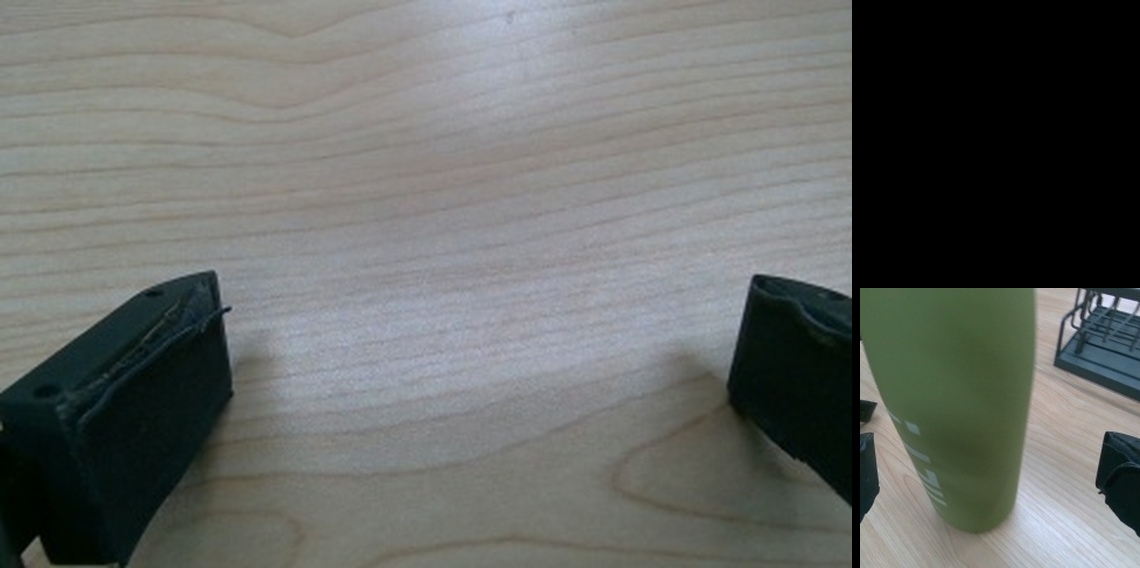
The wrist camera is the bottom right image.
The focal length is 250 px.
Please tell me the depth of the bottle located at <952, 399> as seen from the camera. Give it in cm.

Roughly 9.2 centimetres

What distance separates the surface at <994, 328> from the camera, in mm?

Roughly 82 millimetres

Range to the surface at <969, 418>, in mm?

Roughly 99 millimetres

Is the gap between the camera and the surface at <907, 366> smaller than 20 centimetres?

Yes

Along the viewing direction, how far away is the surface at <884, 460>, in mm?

Roughly 241 millimetres

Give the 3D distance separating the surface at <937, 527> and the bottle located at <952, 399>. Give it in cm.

Roughly 14.5 centimetres

